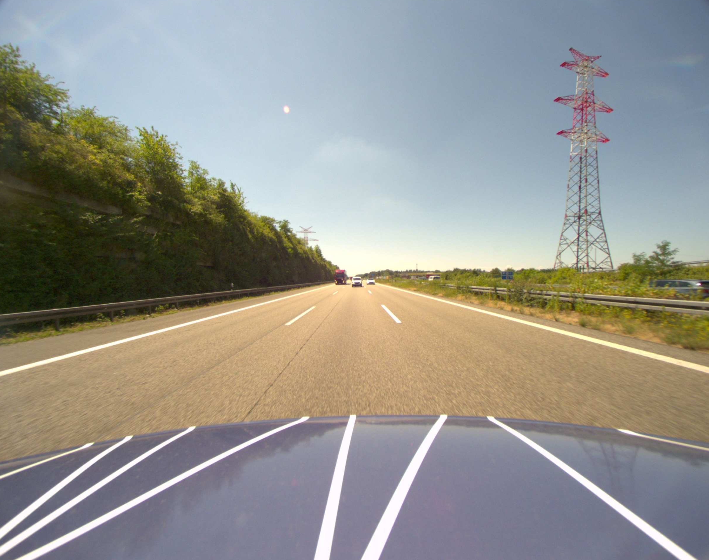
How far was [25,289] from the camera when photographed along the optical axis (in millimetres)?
9895

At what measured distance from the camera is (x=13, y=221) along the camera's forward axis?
10504mm

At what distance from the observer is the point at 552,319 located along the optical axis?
9.45 metres

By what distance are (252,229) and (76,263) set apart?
24802mm

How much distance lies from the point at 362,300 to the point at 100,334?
13.9 metres

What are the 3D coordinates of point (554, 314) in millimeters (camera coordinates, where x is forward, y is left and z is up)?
(9432, -6995, -1224)

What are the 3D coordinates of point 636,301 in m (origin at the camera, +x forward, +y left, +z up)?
(7.79, -8.13, -0.61)

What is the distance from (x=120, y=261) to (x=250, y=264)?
1631 centimetres

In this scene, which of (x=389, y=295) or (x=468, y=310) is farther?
(x=389, y=295)

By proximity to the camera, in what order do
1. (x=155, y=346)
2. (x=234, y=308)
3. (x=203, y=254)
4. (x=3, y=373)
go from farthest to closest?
(x=203, y=254) → (x=234, y=308) → (x=155, y=346) → (x=3, y=373)

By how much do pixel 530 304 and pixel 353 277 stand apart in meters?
37.0

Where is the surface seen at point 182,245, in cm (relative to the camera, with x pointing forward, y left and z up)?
(2032, 1310, 258)

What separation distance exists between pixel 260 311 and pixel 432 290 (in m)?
16.8

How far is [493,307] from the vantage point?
13.1 m

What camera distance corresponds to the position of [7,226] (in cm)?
971

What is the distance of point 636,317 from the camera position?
25.4 feet

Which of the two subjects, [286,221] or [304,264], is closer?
[286,221]

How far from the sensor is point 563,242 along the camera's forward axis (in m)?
75.9

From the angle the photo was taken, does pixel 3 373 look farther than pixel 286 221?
No

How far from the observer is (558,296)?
924 cm

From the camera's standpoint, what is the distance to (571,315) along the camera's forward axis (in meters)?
8.84

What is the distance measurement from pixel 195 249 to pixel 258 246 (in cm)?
1516

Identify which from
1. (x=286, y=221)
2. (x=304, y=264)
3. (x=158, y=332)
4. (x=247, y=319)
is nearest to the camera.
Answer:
(x=158, y=332)
